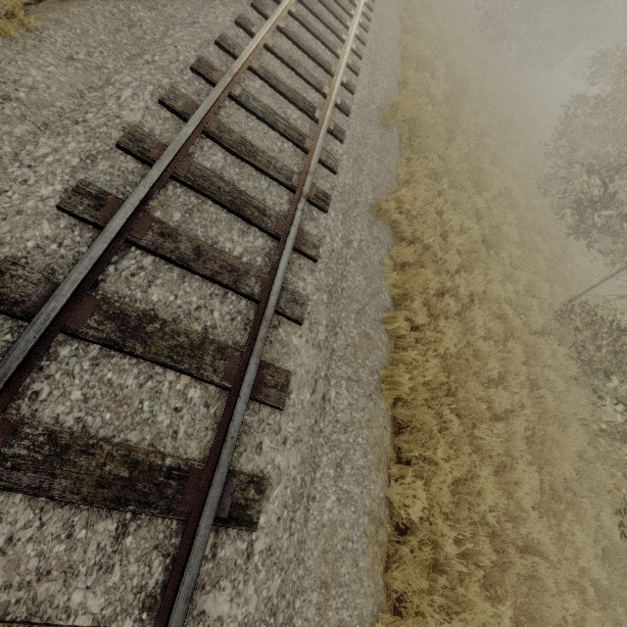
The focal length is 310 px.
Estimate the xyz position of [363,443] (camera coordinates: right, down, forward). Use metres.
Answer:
(0.59, 1.52, 3.67)

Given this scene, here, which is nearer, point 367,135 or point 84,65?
point 84,65

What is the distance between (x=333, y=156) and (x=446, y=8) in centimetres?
2335

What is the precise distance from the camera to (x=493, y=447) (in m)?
5.04

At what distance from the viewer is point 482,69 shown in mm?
19188

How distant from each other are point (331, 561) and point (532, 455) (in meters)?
5.22

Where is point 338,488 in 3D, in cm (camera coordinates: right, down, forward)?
(26, 182, 327)

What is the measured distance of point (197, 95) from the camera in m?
4.20

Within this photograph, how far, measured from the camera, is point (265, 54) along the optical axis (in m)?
5.55

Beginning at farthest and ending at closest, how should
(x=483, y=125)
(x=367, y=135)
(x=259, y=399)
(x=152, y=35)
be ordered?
(x=483, y=125), (x=367, y=135), (x=152, y=35), (x=259, y=399)

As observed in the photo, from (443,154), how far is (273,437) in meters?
9.80

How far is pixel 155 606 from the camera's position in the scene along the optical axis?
2082 mm

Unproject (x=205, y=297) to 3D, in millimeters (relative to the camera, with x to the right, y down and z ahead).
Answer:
(-1080, -161, 3129)

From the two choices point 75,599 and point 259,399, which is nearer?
point 75,599

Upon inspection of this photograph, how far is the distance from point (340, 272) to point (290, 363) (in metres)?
1.73

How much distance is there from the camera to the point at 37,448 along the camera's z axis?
2.03 m

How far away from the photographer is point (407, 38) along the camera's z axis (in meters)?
11.0

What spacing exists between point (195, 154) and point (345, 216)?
7.69ft

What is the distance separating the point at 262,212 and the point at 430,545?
4983mm

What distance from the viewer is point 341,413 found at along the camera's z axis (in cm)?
365

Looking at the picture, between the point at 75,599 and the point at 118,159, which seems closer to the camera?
the point at 75,599

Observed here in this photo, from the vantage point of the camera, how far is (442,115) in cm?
1130

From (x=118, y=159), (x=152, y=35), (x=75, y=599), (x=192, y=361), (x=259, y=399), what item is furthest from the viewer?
(x=152, y=35)
